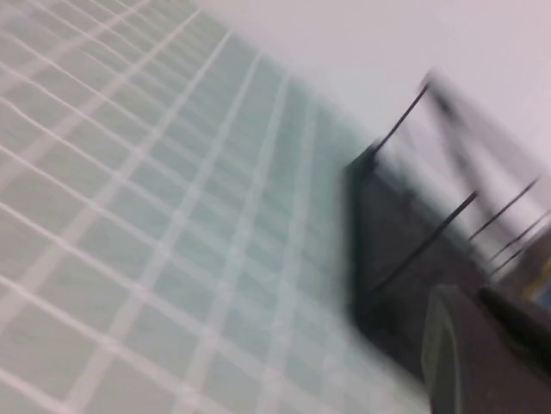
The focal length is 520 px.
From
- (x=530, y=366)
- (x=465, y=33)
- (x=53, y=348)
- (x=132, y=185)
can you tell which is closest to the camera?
(x=530, y=366)

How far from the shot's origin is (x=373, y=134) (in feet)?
2.563

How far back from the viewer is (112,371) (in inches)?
9.68

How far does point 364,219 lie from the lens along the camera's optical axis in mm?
552

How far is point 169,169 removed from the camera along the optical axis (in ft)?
1.339

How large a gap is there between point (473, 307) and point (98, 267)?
0.752 ft

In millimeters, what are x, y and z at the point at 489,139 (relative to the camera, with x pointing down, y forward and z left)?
(-107, 756, -315)

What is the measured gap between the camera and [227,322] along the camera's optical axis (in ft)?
1.063

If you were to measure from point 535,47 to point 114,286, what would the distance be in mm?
660

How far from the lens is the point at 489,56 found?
0.713 meters

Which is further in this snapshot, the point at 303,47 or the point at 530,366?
the point at 303,47

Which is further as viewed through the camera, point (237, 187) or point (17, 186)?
point (237, 187)

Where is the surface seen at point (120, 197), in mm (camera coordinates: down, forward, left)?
(-11, 344, 98)

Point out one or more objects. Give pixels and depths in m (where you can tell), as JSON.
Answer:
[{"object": "rack", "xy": [387, 224]}, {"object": "tiled table", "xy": [155, 241], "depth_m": 0.333}]

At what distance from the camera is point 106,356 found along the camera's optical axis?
0.249 m

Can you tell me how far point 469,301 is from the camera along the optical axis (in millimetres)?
103

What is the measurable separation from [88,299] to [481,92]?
2.108 feet

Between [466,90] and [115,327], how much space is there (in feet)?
2.071
